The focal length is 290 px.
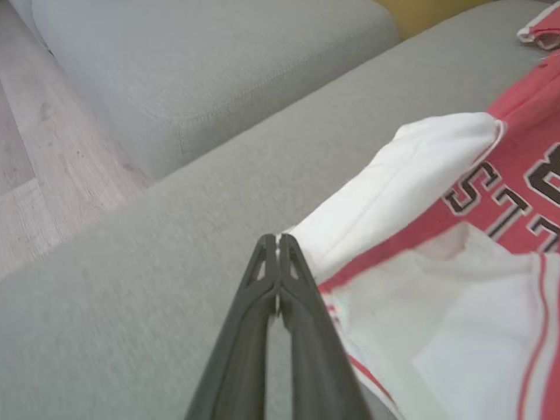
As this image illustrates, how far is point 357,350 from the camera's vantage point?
16.8 centimetres

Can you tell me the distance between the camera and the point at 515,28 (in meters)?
0.40

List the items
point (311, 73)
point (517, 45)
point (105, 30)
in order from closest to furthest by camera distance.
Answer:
1. point (517, 45)
2. point (311, 73)
3. point (105, 30)

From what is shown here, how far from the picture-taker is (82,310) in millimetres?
208

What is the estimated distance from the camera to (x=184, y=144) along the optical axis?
1.381 ft

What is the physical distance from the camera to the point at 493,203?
218mm

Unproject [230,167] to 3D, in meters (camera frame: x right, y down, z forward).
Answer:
(-0.050, -0.043, 0.292)

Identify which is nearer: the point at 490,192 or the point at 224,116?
the point at 490,192

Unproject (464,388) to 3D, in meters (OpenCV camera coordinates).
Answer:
(0.103, 0.099, 0.151)

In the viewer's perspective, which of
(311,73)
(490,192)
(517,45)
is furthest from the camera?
(311,73)

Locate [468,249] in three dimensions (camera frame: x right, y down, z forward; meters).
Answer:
(0.130, 0.027, 0.194)

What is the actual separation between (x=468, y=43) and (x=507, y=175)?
0.851ft

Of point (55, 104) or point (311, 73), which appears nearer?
point (311, 73)

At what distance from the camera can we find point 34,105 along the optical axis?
1.12 meters

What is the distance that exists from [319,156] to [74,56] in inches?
26.80

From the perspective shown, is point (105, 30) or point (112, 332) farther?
point (105, 30)

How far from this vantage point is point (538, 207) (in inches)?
8.39

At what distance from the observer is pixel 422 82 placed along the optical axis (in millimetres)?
334

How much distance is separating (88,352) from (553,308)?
303 millimetres

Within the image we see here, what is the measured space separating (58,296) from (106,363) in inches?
3.16

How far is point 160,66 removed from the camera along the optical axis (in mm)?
463

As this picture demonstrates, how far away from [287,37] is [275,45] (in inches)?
1.23

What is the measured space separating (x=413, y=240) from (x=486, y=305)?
59 mm
